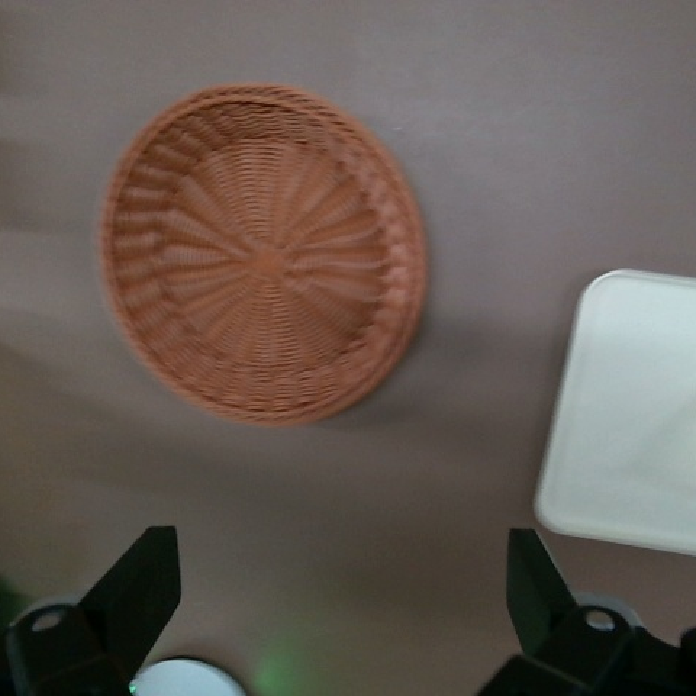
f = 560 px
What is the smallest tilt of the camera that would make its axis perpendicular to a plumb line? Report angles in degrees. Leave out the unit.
72
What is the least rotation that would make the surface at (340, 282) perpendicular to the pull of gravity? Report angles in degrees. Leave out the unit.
3
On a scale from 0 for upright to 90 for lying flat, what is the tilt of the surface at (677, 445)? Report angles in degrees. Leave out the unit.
90
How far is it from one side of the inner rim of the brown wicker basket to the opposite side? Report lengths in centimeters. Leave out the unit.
27
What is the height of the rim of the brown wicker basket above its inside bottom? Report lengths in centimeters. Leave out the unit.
5
